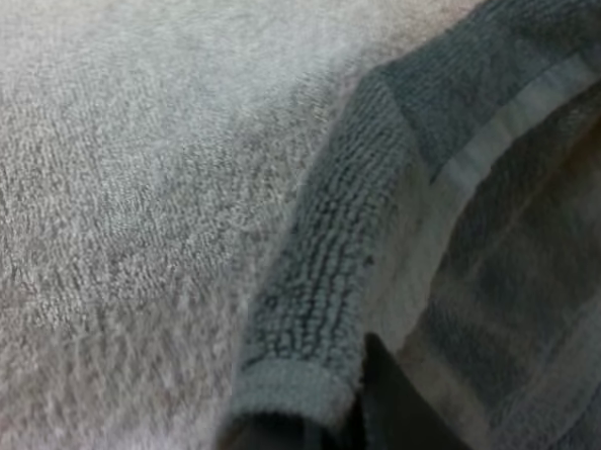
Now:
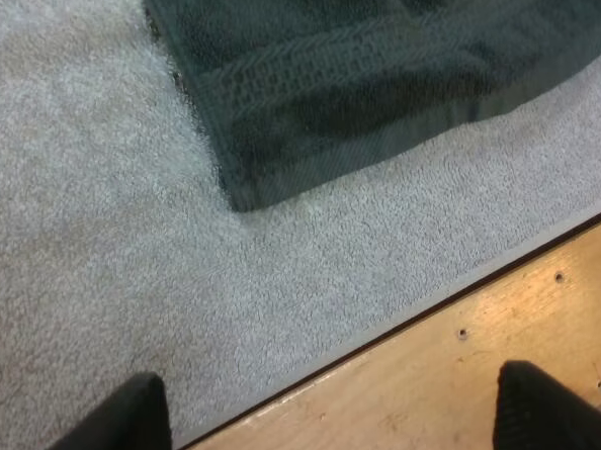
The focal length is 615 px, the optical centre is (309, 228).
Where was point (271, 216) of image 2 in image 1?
out of view
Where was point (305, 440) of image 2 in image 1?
out of view
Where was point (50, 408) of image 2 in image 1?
out of view
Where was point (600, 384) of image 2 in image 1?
out of view
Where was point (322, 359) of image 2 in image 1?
out of view
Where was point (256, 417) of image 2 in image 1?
out of view
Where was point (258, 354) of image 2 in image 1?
out of view
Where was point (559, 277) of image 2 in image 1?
out of view
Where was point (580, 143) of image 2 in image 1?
out of view
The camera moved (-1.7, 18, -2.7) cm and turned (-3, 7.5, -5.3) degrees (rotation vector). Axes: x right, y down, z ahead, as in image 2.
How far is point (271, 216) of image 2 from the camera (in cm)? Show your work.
Match in image 1: out of view, so can't triangulate
Depth by eye ≈ 29.2 cm
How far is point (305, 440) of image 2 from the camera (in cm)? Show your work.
Match in image 1: out of view, so can't triangulate
Depth by eye ≈ 29.4 cm
